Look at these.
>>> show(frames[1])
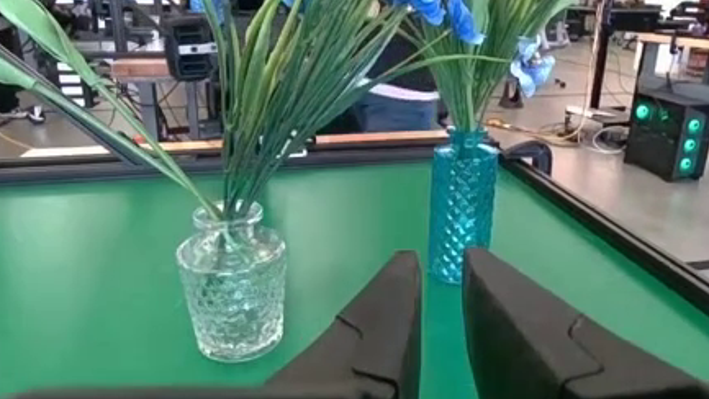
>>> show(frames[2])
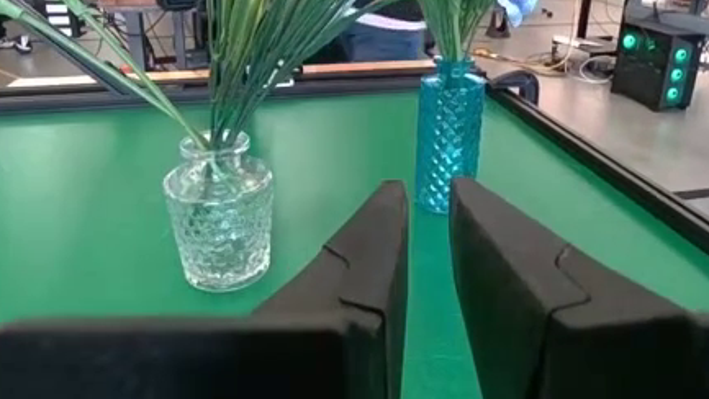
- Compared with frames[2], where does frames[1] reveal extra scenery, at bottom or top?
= top
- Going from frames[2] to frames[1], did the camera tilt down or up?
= up
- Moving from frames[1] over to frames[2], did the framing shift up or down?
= down
